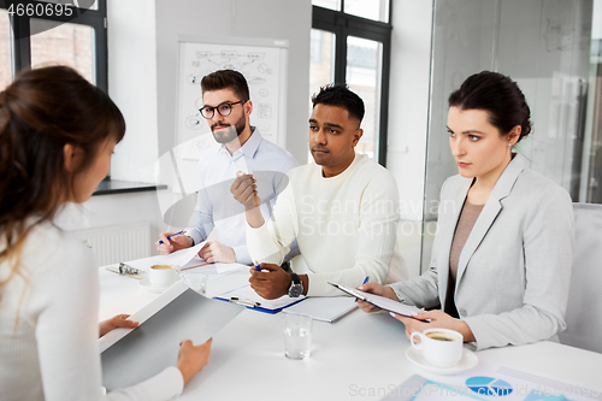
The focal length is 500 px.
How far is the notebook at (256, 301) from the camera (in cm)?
148.2
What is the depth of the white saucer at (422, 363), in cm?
106.8
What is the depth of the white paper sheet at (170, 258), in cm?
191.3
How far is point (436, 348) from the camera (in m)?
1.047
